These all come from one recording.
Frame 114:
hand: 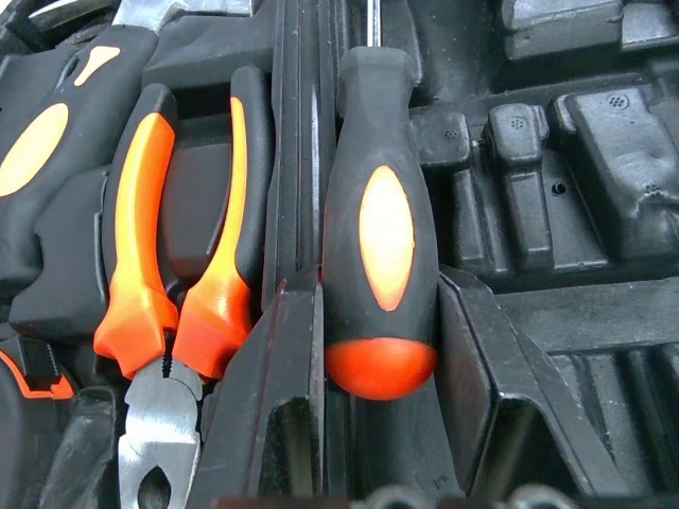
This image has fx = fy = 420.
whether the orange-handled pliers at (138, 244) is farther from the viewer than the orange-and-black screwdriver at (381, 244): Yes
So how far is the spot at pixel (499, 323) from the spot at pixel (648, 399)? Approximately 5.7cm
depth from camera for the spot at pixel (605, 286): Approximately 10.7cm
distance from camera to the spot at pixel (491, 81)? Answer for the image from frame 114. Approximately 13.5cm
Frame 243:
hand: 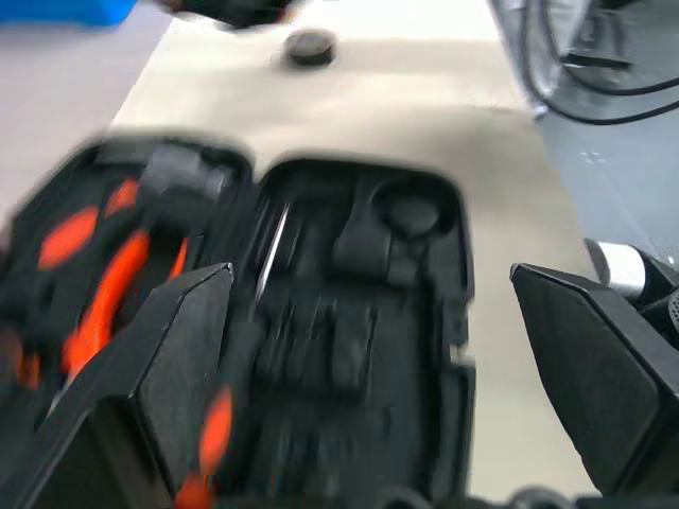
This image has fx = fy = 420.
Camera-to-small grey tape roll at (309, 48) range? Approximately 43.1cm
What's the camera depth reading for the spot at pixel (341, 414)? Approximately 20.2cm
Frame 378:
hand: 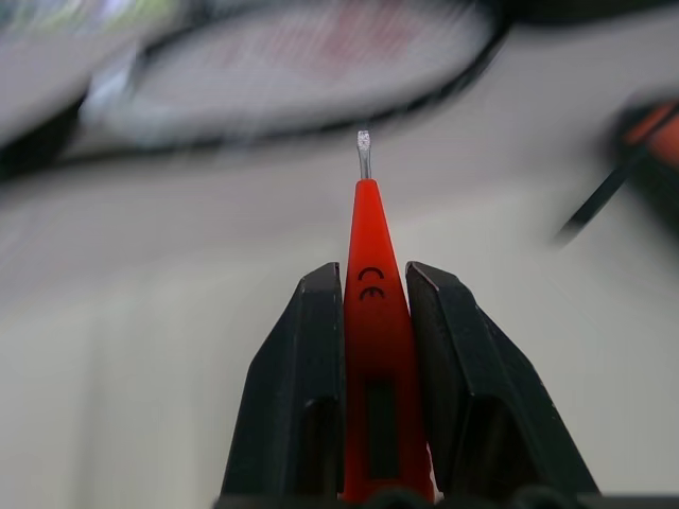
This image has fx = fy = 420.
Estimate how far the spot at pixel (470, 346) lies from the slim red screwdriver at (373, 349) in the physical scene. Approximately 1.9cm
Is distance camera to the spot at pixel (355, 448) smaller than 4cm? No
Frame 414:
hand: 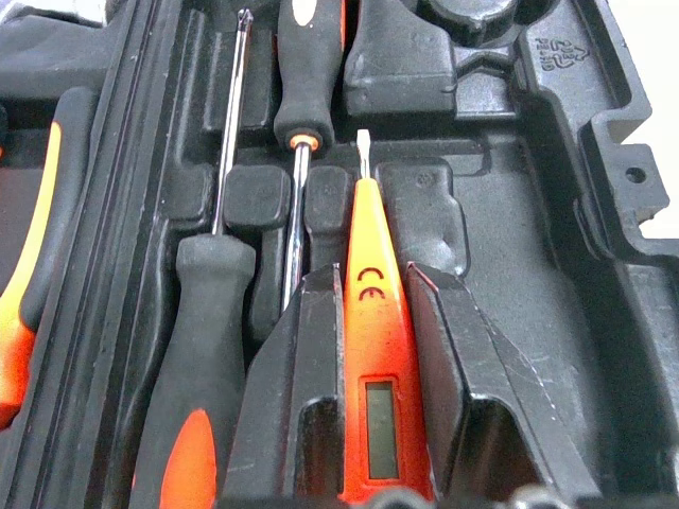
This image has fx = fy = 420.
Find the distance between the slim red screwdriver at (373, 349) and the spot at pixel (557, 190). Approximately 7.8cm
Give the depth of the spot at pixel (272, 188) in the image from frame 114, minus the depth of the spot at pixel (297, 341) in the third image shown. 5.3cm
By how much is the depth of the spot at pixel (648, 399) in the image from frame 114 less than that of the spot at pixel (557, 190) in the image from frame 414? 2.6cm
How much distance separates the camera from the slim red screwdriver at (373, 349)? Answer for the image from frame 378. Approximately 7.7cm
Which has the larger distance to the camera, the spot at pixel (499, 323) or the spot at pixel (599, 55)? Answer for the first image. The spot at pixel (599, 55)
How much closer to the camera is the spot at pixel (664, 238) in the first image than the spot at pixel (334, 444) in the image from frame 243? 9.1cm
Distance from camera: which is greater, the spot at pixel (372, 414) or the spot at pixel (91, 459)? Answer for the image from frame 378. The spot at pixel (91, 459)
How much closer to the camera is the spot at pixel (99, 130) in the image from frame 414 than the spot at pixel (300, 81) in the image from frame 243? 28.6cm
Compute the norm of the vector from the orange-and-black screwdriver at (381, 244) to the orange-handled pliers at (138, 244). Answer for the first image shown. Approximately 7.7cm
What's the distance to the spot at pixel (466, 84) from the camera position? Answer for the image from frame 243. Approximately 40.7cm
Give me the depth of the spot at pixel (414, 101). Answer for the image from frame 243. Approximately 38.9cm
